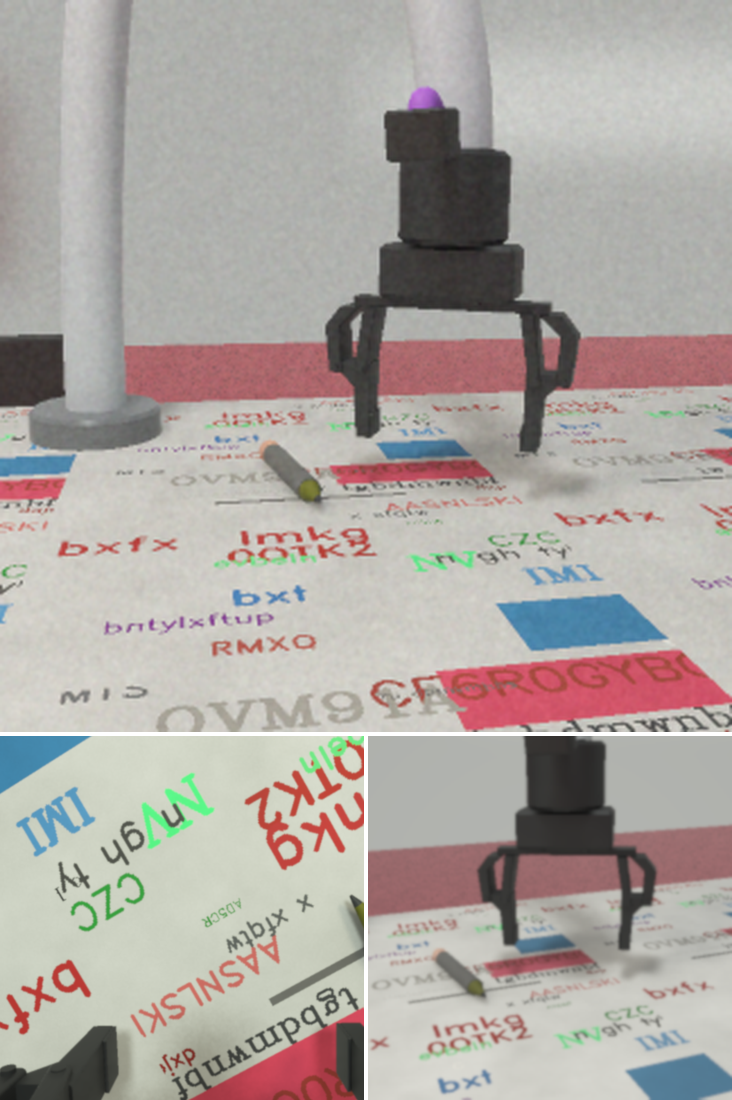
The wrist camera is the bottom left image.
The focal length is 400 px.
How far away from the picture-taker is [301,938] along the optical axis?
0.587ft

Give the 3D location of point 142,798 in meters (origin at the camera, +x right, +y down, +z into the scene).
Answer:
(-0.017, -0.054, 0.180)

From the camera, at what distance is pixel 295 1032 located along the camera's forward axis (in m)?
0.18

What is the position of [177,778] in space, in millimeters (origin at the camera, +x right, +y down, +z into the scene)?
(-2, -62, 177)

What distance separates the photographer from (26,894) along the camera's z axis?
0.19 metres

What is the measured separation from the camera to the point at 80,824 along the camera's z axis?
7.24 inches

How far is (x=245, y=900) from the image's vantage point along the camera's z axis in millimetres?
180

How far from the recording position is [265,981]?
0.18 meters

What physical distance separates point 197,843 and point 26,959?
9.7cm

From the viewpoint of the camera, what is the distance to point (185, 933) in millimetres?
184

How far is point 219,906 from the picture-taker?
0.18 meters

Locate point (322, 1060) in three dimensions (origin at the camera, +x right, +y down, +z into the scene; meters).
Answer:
(0.065, 0.066, 0.184)

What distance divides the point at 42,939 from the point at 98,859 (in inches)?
1.81

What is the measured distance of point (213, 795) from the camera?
176mm

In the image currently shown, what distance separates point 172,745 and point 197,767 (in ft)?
0.05
